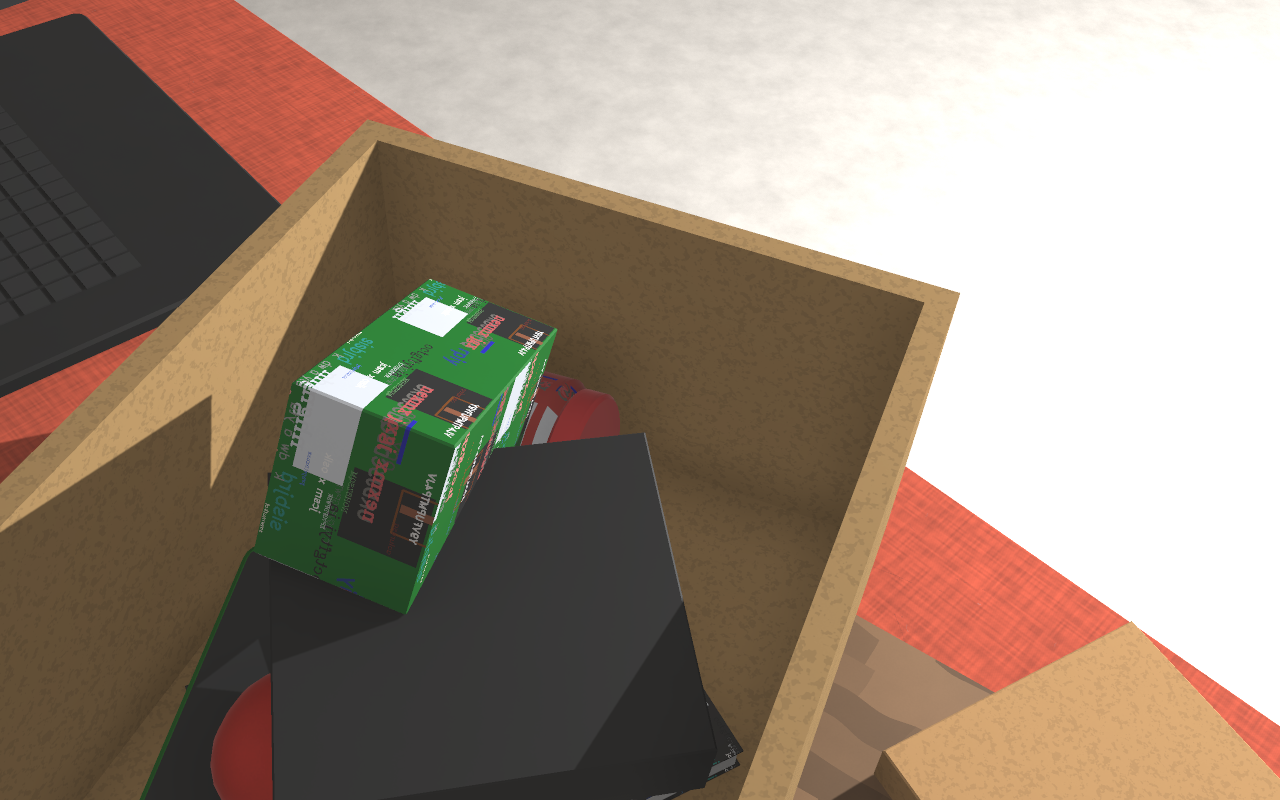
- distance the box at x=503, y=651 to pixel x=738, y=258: 0.219 m
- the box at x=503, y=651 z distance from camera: 0.452 m
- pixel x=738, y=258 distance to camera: 0.573 m
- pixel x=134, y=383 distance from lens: 0.492 m
